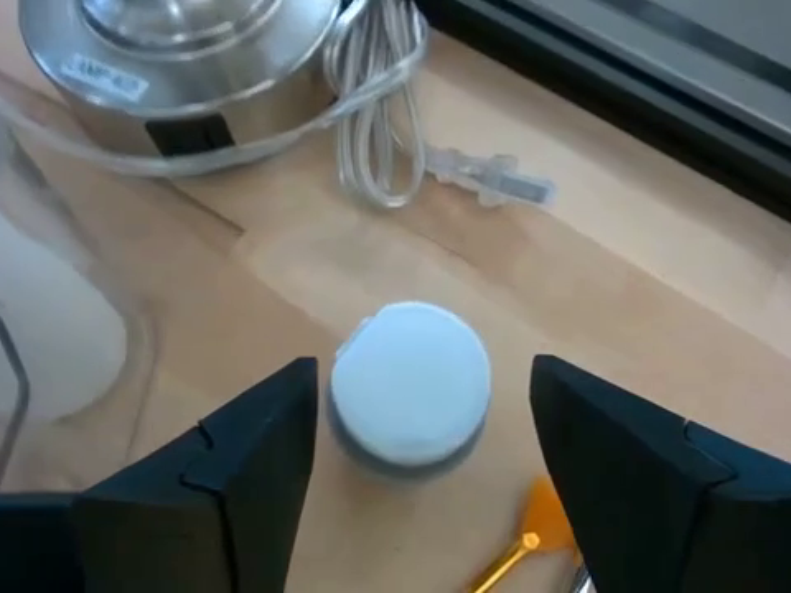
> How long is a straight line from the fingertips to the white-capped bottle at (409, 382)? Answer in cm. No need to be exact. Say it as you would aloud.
two centimetres
